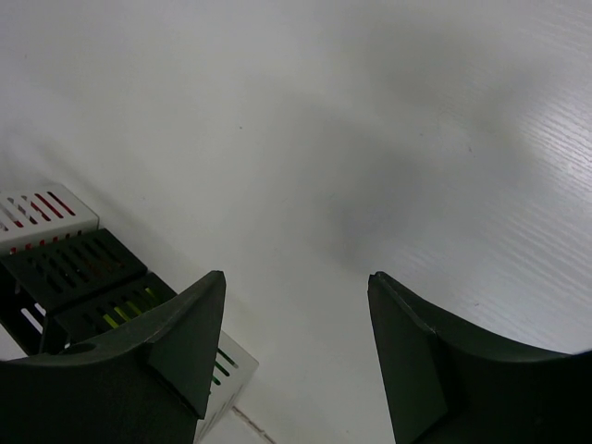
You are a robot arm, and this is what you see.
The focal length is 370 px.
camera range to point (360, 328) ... 29.1 centimetres
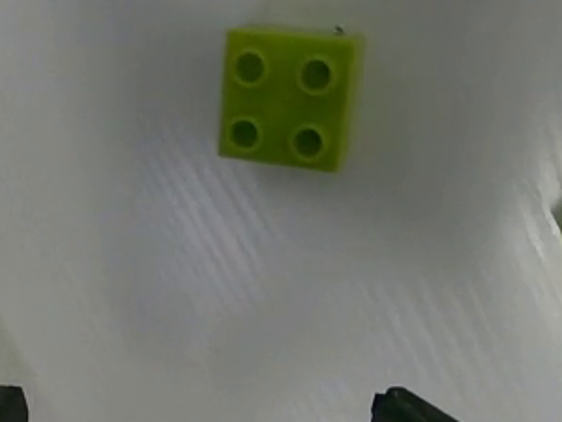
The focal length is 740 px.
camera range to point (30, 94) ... 21.8 centimetres
